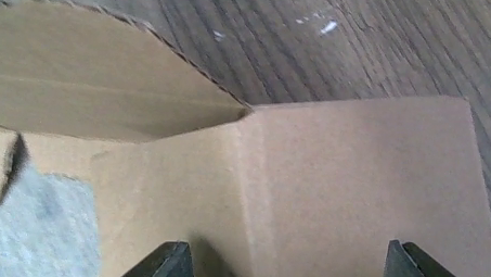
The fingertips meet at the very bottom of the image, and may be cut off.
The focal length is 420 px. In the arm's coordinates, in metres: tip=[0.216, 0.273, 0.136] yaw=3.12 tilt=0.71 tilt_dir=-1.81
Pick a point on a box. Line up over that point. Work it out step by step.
Box: pixel (287, 198)
Where the gripper would land: (288, 267)
Offset right in the image ≈ -0.001 m
Offset up in the image ≈ 0.015 m
Image right, in the arm's axes = (cos(yaw), sin(yaw)) = (cos(3.12), sin(3.12)) = (-1.000, 0.022)
Image up, in the arm's axes = (-sin(yaw), cos(yaw)) = (-0.022, -1.000)
Move = offset right × image right + offset up × image up = -0.001 × (-1.000, 0.022) + 0.015 × (-0.022, -1.000) = (0.001, -0.015) m
Target = tip + move = (0.216, 0.273) + (0.001, -0.015) = (0.217, 0.258) m
Length of the move = √(0.001² + (-0.015)²) = 0.015 m
Lined up before moving (within 0.02 m)? 0.015 < 0.02, so yes
